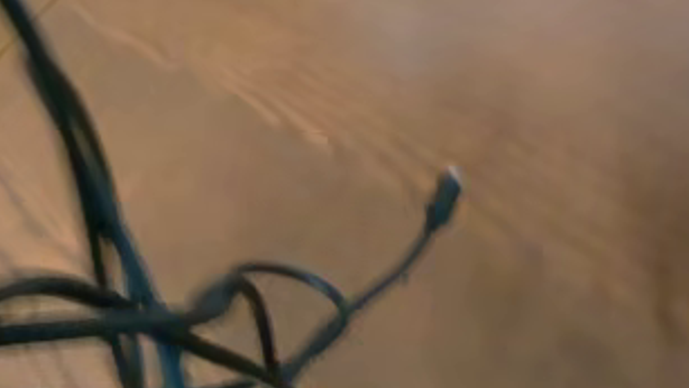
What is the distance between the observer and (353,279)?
1.550 ft

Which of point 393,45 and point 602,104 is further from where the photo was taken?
point 393,45

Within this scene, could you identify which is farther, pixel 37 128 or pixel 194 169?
pixel 37 128

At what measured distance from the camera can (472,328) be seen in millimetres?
423

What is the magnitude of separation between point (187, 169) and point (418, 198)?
0.208 meters

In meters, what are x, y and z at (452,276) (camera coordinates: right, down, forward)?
(0.063, 0.050, 0.447)

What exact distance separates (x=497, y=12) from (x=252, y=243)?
0.246 m

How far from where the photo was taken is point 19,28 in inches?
32.65

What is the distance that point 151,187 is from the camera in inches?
23.65

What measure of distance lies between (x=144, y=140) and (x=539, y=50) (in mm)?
335

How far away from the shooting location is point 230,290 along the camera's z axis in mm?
483

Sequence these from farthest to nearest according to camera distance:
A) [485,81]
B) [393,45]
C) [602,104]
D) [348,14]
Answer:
[348,14] > [393,45] > [485,81] > [602,104]

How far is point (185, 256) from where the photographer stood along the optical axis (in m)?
0.539

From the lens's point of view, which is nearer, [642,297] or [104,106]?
[642,297]

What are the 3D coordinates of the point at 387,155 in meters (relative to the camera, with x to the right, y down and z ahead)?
(0.028, -0.026, 0.521)

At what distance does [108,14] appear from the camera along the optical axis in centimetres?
79.4

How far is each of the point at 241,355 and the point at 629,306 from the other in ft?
0.756

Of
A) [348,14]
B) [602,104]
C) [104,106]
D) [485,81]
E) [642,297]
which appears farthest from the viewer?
[104,106]

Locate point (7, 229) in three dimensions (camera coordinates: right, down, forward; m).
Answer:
(-0.316, 0.033, 0.648)

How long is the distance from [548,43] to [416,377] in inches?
9.90

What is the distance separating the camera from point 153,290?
0.526 metres

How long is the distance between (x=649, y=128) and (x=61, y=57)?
0.603m

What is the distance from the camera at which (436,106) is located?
20.87 inches
